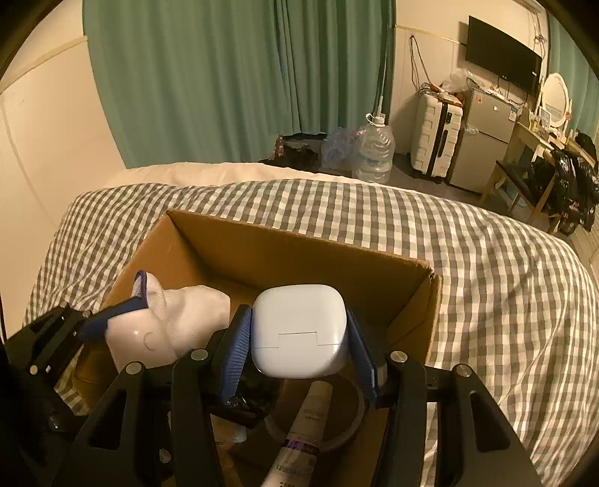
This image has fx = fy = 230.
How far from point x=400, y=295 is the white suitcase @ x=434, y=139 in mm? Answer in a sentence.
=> Measured point to point, the white suitcase @ x=434, y=139 and point x=400, y=295 are 1606 millimetres apart.
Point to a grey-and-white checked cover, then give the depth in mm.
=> x=487, y=281, 184 millimetres
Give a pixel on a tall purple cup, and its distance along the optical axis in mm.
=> This photo doesn't show any tall purple cup.
